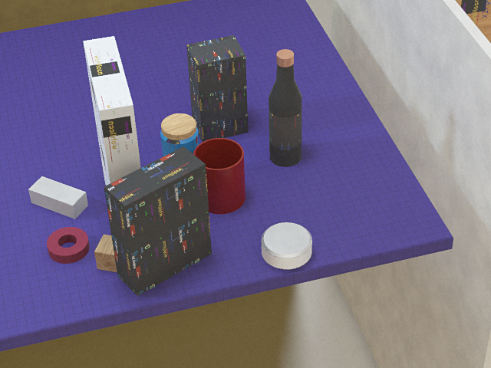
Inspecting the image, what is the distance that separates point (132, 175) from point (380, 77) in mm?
848

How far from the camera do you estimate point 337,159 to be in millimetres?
1965

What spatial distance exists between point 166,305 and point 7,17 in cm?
90.3

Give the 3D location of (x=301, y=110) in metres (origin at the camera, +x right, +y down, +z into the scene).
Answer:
(0.100, -0.131, 1.891)

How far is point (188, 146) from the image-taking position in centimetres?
183.0

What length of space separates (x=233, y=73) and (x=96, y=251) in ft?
1.412

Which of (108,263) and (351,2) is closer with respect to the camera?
(108,263)

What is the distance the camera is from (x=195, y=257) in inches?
69.44

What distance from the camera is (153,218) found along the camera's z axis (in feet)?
5.388

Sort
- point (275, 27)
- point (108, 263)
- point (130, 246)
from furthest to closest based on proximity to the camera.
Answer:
point (275, 27), point (108, 263), point (130, 246)

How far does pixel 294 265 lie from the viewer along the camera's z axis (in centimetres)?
174.7

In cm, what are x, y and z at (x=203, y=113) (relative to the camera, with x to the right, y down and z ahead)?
(-7.8, -13.2, 196.7)

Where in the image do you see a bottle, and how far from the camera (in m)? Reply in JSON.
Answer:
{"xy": [285, 113], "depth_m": 1.872}

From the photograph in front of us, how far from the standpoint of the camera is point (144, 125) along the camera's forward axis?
2.060 metres

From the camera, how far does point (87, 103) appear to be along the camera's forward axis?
2119 millimetres

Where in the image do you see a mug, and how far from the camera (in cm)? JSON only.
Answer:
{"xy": [225, 180], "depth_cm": 181.2}

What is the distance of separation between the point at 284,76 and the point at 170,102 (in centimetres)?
35.3

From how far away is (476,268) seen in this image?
1.997m
